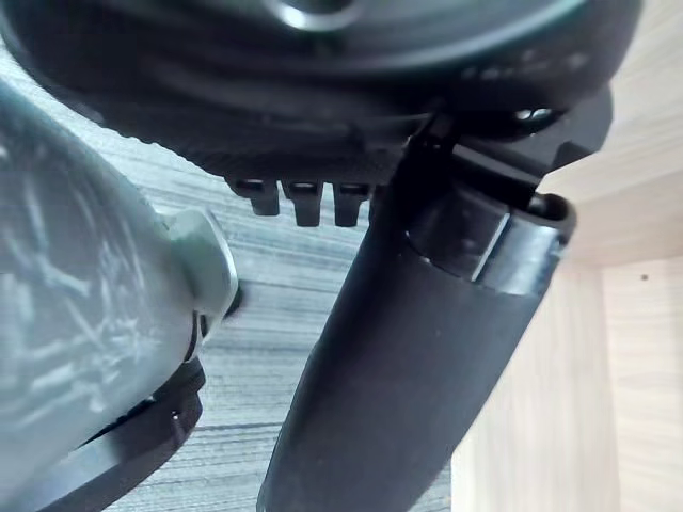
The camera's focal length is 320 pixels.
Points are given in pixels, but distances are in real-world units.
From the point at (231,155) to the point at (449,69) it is 4.6 centimetres.
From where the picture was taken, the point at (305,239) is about 48.2 centimetres away.
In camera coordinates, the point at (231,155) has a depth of 6.6 centimetres.
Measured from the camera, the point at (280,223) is 47.0 centimetres away.
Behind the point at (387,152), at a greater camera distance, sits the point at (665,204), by 30.5 centimetres.
